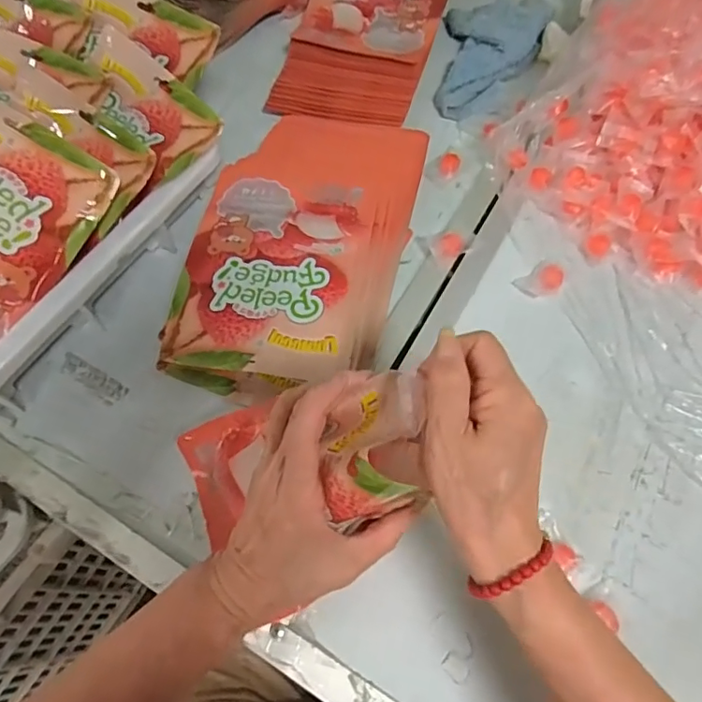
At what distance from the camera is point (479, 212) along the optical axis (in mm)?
539

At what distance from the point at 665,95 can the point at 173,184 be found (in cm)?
44.4

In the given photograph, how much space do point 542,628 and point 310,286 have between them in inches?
12.06

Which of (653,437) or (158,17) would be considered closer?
(653,437)

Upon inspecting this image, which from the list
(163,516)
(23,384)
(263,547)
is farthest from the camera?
(23,384)

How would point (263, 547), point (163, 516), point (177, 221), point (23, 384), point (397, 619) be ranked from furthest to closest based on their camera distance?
point (177, 221)
point (23, 384)
point (163, 516)
point (397, 619)
point (263, 547)

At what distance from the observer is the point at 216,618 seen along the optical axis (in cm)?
28.6

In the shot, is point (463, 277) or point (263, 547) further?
point (463, 277)

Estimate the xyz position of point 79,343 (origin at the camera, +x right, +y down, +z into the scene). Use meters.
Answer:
(-0.251, -0.007, 0.492)

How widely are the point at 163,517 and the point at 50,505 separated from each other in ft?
0.31

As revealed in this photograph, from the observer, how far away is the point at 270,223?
1.614 ft

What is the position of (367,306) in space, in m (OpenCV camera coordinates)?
(0.014, -0.037, 0.447)

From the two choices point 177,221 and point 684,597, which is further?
point 177,221

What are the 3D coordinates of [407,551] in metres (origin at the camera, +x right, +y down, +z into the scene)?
(0.042, 0.148, 0.392)

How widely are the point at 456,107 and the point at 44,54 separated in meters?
0.42

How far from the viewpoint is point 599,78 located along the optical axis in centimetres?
49.3

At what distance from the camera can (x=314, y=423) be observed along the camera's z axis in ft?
0.89

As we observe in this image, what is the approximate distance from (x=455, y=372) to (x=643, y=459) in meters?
0.26

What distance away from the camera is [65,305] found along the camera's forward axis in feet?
1.42

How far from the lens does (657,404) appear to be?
0.45m

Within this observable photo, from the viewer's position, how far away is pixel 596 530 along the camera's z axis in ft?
1.33

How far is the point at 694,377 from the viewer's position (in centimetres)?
45.6

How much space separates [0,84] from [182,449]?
0.38 m
